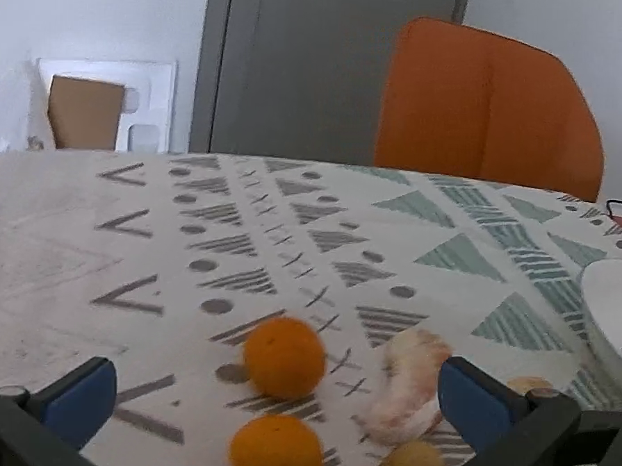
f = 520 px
**Which side of the small yellow-green fruit at column 414, row 464, right or left as the camera sees it, would you poke so that it slides farther from the small orange at column 283, row 351?**
left

**The arm sets a ruler down so it separates the small orange at column 283, row 351 from the small yellow-green fruit at column 414, row 464. Which side of the ruler is the small orange at column 283, row 351 on in the image, right or left?**
left

